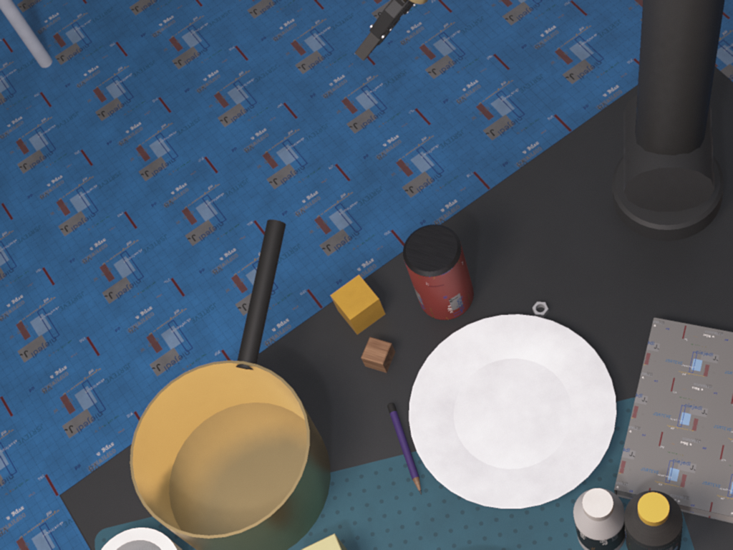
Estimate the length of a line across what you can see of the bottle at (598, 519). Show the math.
Physical span ≈ 4.9 cm
Endpoints: (574, 519), (623, 519)
Span in the image = 623 − 574 = 49 px
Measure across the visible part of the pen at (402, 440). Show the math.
Physical span ≈ 11.2 cm
Endpoints: (390, 403), (421, 494)
Span in the image = √((421 − 390)² + (494 − 403)²) = 96 px
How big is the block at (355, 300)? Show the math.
Physical span ≈ 5.6 cm
Endpoints: (344, 285), (372, 323)
Span in the image = √((372 − 344)² + (323 − 285)²) = 47 px
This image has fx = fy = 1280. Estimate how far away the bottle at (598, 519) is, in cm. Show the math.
Depth = focal length × physical span ÷ span in the image = 1280 × 4.9 ÷ 49 = 128.0 cm
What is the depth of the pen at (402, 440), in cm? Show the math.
Depth = focal length × physical span ÷ span in the image = 1280 × 11.2 ÷ 96 = 149.3 cm
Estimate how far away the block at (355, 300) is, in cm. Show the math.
Depth = focal length × physical span ÷ span in the image = 1280 × 5.6 ÷ 47 = 152.5 cm
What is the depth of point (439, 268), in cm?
140.6
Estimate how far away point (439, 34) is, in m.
2.508
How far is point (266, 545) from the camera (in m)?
1.379
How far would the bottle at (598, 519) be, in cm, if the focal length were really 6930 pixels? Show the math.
Depth = focal length × physical span ÷ span in the image = 6930 × 4.9 ÷ 49 = 693.0 cm
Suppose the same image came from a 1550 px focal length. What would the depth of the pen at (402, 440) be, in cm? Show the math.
Depth = focal length × physical span ÷ span in the image = 1550 × 11.2 ÷ 96 = 180.8 cm
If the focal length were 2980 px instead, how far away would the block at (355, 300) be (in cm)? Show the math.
Depth = focal length × physical span ÷ span in the image = 2980 × 5.6 ÷ 47 = 355.1 cm
